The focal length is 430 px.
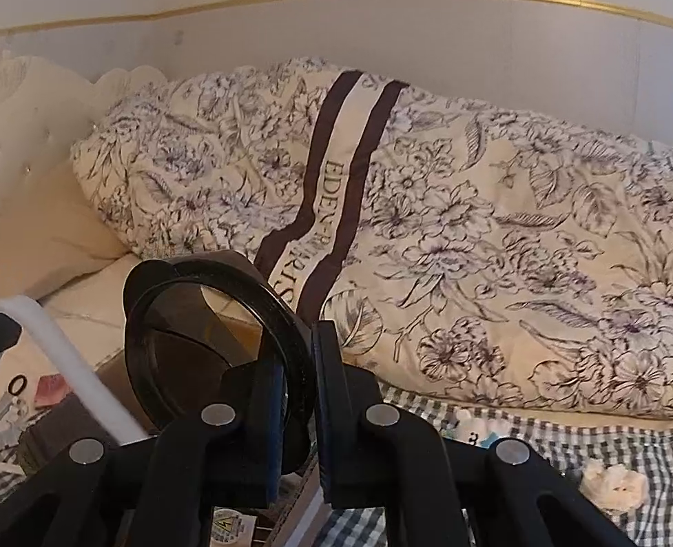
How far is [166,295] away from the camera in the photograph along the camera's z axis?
4.36 inches

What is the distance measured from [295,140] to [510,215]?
1.379 ft

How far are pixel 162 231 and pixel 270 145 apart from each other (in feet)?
0.901

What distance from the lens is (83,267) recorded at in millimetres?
748

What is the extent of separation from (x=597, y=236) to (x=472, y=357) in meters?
0.312

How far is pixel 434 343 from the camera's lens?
51.6 centimetres

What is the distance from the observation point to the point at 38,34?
3.026 ft

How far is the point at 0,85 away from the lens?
82.1 centimetres

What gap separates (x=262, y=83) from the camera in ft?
2.778

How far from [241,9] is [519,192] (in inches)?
43.14

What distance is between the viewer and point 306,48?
3.860 ft

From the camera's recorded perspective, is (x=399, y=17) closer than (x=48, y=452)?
No

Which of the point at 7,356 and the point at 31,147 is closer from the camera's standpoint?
the point at 7,356

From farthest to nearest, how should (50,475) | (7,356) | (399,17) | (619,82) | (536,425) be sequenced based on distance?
(399,17)
(619,82)
(7,356)
(536,425)
(50,475)

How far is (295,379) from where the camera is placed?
0.107 metres

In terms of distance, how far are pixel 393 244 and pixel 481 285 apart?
0.167 m

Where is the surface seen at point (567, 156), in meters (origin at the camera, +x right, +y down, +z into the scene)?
(0.418, -0.194, 0.659)

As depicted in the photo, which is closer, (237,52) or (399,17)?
(399,17)

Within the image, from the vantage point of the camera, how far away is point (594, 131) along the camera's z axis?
2.218ft

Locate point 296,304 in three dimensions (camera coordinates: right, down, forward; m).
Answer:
(-0.053, 0.041, 0.570)

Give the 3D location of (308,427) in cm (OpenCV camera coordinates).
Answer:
(-0.7, 4.3, 11.4)

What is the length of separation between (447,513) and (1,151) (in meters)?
1.267

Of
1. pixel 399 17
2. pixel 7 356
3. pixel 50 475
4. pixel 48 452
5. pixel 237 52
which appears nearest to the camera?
pixel 50 475
